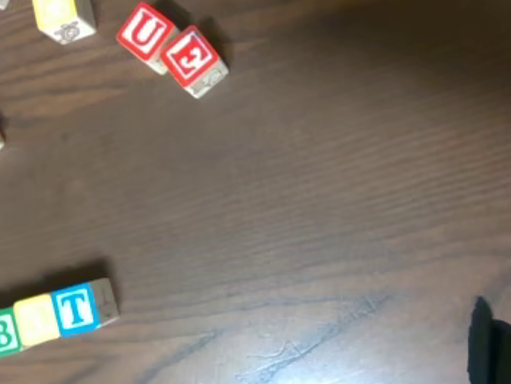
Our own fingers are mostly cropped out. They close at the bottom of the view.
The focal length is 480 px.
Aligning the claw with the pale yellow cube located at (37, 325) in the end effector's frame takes 12.1 centimetres left and 13.3 centimetres down.
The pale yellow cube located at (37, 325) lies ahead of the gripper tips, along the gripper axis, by 18.2 centimetres.
